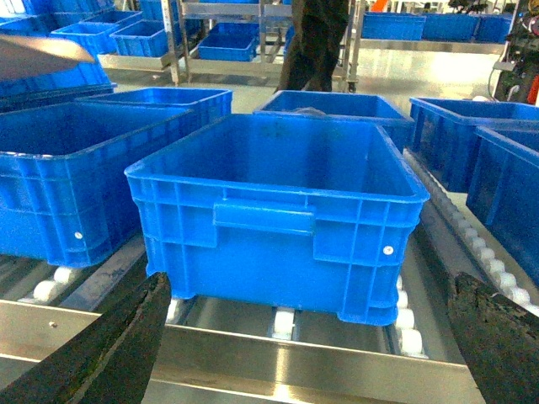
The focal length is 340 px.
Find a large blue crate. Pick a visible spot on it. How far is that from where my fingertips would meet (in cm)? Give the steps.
Where the fingertips would meet: pixel (303, 285), depth: about 10.1 cm
Large blue crate: pixel (266, 209), depth: about 33.2 cm
Forward = object depth - fingertip depth = 33.2 - 10.1 = 23.1 cm
Right of the fingertips: about -1.6 cm
Down from the fingertips: about -2.2 cm
Total distance = sqrt(forward^2 + right^2 + down^2) = sqrt(23.1^2 + (-1.6)^2 + (-2.2)^2) = 23.3 cm
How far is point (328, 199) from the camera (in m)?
0.327
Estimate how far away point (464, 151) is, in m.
0.731
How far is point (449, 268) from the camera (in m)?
0.486
